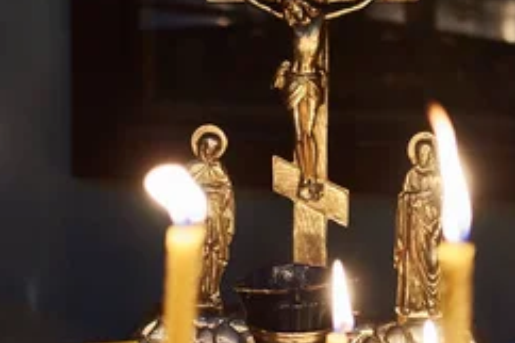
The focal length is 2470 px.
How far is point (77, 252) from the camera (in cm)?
114.9
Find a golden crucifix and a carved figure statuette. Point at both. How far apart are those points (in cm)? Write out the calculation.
Golden crucifix: pixel (309, 45), depth ~ 100.5 cm
Carved figure statuette: pixel (420, 233), depth ~ 101.5 cm
Difference across the image ~ 8.9 cm
Depth difference = 101.5 - 100.5 = 1.0 cm
Distance = sqrt(difference across the image**2 + depth difference**2) = sqrt(8.9**2 + 1.0**2) = 9.0 cm
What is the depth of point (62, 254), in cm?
115.0
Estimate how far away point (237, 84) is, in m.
1.096
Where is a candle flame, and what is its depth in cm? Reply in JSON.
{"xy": [452, 180], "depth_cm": 68.0}
